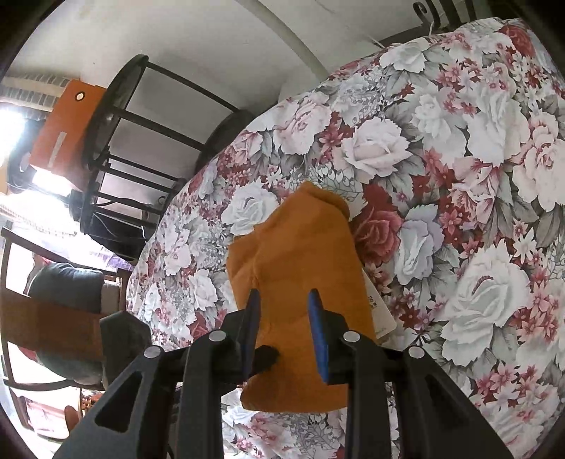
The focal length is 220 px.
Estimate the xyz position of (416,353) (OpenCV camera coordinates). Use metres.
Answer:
(0.051, 0.044, 0.062)

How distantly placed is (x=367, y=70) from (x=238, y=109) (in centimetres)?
57.7

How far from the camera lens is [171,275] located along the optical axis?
0.40 meters

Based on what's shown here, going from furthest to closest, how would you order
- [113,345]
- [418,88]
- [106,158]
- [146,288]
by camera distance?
1. [106,158]
2. [146,288]
3. [418,88]
4. [113,345]

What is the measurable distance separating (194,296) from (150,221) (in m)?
0.94

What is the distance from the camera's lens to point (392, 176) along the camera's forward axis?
184 mm

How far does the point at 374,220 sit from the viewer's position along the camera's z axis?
19.6 cm

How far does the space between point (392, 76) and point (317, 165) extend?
0.485 feet

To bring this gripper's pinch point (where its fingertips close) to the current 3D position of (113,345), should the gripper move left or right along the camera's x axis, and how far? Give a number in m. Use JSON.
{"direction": "left", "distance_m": 0.133}

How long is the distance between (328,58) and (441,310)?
0.63 meters

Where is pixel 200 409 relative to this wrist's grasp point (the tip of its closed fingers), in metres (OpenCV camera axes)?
(-0.024, 0.011, -0.087)

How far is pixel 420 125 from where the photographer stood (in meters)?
0.15

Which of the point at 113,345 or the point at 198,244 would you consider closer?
the point at 113,345

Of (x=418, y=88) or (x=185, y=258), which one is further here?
(x=185, y=258)

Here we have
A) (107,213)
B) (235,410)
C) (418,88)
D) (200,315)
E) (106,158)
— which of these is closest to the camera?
(418,88)

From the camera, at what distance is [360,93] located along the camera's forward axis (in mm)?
207

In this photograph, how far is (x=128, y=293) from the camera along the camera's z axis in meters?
0.60

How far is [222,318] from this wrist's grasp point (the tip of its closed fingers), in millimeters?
215

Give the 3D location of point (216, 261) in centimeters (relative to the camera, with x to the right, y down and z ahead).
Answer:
(-10.8, 3.8, 33.7)

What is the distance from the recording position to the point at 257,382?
0.15 metres

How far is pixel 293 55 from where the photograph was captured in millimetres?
477

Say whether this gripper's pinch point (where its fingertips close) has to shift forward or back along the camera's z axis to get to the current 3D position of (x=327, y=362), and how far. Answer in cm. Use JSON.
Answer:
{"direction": "back", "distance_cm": 6.1}

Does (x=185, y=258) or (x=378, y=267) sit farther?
(x=185, y=258)

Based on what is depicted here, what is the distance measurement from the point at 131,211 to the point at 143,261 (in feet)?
2.02

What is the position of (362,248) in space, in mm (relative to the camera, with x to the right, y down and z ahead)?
(79, 10, 201)

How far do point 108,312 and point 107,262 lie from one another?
788mm

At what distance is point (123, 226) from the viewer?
1.01m
